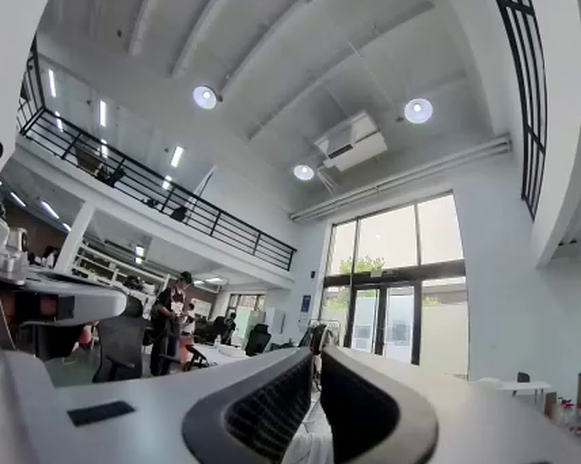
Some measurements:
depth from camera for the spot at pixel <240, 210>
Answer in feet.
20.2 ft
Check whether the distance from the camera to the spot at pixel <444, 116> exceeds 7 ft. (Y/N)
Y
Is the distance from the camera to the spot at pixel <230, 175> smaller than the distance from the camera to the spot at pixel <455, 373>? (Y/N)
N
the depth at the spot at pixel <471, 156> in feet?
10.4 ft
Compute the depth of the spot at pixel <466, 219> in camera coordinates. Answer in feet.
10.5 ft
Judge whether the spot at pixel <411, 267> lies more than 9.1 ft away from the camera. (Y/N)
Y
